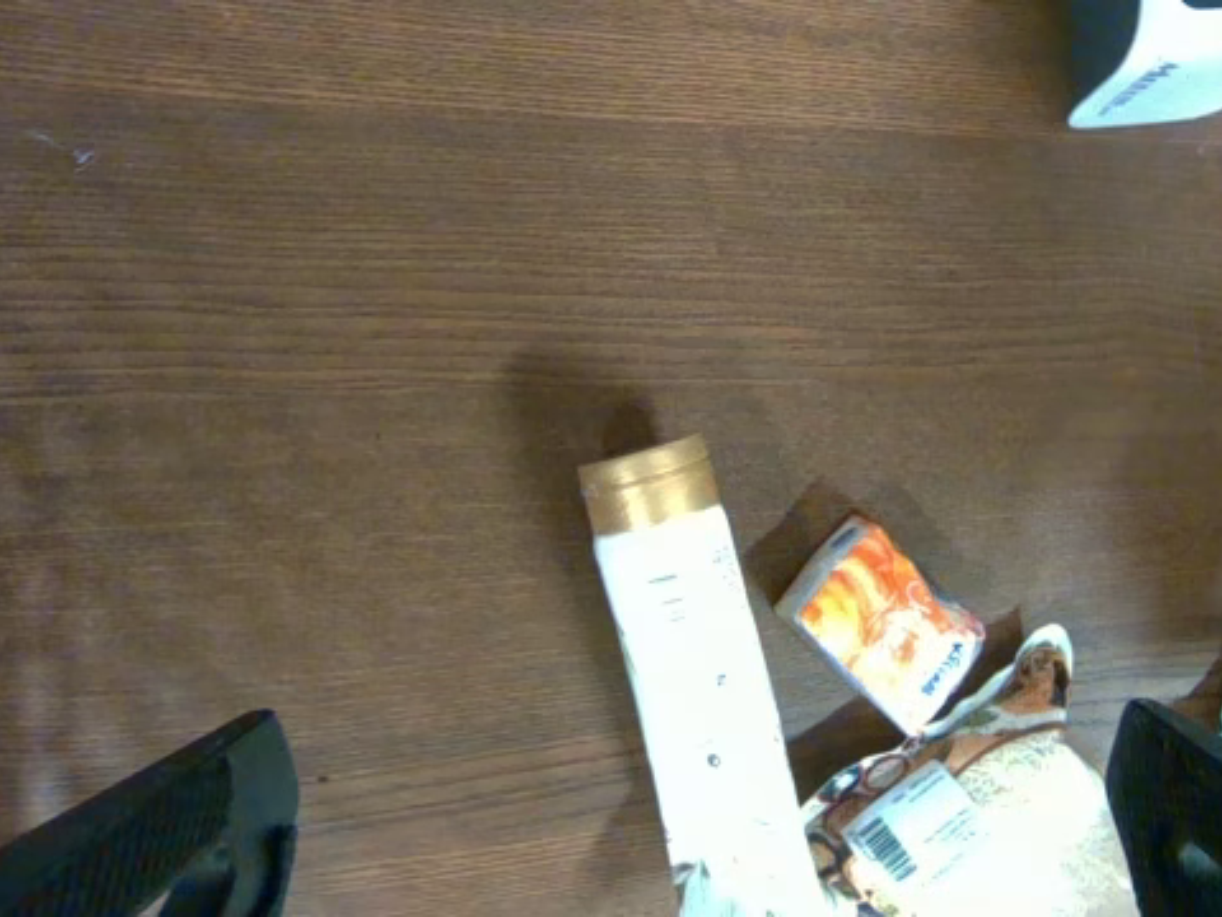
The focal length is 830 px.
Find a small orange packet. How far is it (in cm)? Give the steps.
Position in the image: (884, 620)
Opposite edges: (813, 556), (955, 691)
Span in the image = √((955 − 813)² + (691 − 556)²) = 196 px
True span ≈ 8.0 cm
Distance from the camera = focal length × true span / span in the image = 830 × 8.0 / 196 = 33.9 cm
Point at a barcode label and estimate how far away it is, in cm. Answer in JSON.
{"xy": [961, 816], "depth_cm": 32.1}
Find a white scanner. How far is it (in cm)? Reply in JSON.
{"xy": [1190, 54], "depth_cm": 31.6}
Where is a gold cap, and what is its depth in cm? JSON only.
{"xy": [650, 485], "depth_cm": 28.2}
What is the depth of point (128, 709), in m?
0.29
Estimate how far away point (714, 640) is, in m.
0.29
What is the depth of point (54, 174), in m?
0.28
